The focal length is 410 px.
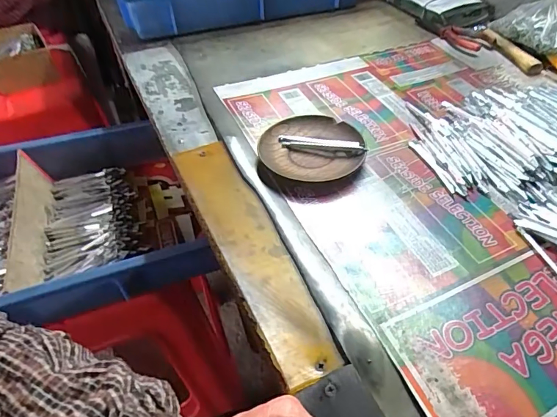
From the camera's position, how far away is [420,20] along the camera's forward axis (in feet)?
2.27

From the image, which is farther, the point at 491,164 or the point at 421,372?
the point at 491,164

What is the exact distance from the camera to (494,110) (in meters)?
0.46

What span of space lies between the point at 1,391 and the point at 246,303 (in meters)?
0.16

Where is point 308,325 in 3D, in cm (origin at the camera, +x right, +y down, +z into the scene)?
(2.4, 8.9, 31.7)

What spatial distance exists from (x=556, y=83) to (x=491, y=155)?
8.87 inches

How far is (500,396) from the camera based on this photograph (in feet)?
0.90

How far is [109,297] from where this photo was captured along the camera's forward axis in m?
0.53

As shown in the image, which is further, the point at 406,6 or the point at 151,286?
the point at 406,6

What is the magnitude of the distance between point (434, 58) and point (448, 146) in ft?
0.74

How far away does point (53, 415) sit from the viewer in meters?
0.26

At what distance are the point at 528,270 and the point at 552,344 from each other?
68mm

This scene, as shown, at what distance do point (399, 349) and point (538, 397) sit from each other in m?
0.10

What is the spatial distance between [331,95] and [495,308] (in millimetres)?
341

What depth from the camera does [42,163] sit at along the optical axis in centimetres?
66.3

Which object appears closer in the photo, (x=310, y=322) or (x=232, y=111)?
(x=310, y=322)

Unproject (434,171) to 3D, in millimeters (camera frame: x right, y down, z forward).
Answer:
(170, -40, 431)

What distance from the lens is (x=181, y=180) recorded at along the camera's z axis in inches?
17.58

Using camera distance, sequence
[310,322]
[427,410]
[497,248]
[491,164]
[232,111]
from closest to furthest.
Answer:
[427,410] < [310,322] < [497,248] < [491,164] < [232,111]

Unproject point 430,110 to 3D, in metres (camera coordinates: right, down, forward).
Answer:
(0.197, -0.128, 0.515)

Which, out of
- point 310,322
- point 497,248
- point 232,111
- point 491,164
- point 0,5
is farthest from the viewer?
point 0,5

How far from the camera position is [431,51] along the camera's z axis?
0.62 meters

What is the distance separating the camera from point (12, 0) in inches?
44.68
